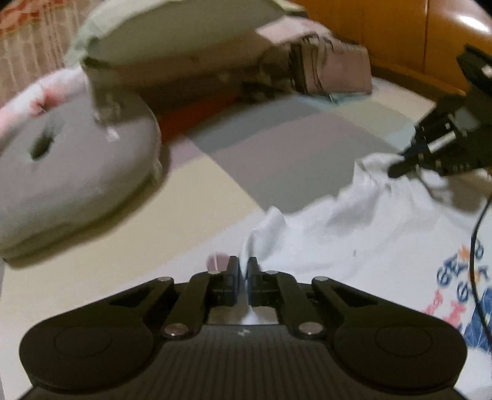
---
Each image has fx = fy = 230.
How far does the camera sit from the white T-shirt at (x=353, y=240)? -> 164 millimeters
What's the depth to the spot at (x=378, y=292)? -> 131 millimeters
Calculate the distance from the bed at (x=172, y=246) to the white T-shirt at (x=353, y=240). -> 149 millimeters
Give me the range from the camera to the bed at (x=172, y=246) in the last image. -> 191 millimeters
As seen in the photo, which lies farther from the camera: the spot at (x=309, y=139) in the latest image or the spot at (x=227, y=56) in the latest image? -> the spot at (x=227, y=56) in the latest image
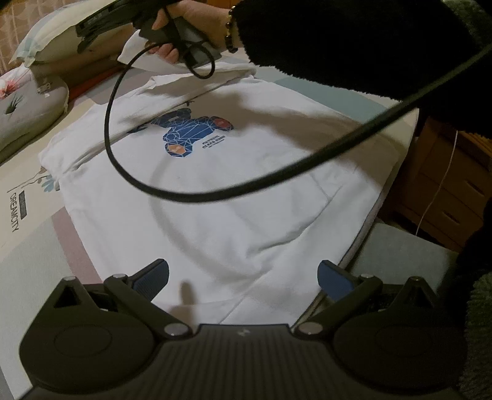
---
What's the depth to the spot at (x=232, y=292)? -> 167 millimeters
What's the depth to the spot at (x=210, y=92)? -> 389 millimeters
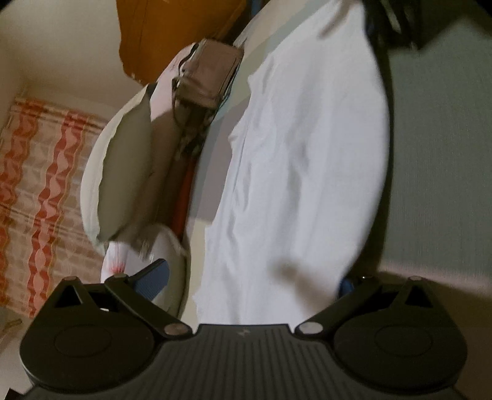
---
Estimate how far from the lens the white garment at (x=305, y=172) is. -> 181 millimeters
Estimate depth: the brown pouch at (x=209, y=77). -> 549 millimeters
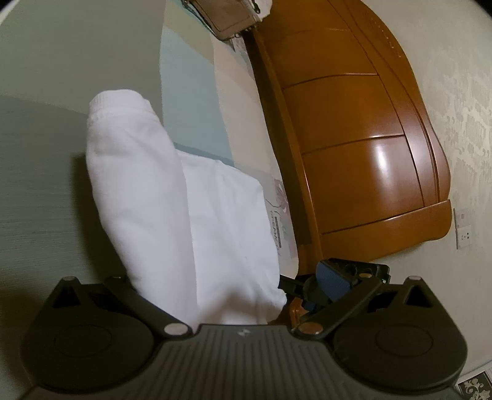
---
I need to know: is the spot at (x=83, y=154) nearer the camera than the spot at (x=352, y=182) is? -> yep
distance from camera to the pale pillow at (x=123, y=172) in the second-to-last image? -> 494 millimeters
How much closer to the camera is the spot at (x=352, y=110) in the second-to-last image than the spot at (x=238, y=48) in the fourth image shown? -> 498 millimeters
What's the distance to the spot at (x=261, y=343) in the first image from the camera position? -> 55 millimeters
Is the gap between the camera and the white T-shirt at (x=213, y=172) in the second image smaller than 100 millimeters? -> nope
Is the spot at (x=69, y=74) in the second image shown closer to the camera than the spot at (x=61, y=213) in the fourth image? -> nope
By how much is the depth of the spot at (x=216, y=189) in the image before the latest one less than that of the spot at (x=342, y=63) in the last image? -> 261 millimeters
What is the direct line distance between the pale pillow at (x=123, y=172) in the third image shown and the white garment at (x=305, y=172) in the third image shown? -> 463 millimeters
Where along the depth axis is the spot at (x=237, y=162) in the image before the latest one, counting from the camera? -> 328 millimeters
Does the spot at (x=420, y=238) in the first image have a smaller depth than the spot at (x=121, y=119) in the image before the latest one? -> yep
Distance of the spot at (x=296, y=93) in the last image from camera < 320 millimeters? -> nope
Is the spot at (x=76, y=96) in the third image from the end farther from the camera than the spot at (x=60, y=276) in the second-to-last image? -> nope
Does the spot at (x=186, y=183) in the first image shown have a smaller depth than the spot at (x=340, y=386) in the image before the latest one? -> nope
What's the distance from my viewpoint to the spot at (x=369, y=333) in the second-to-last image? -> 53 millimeters
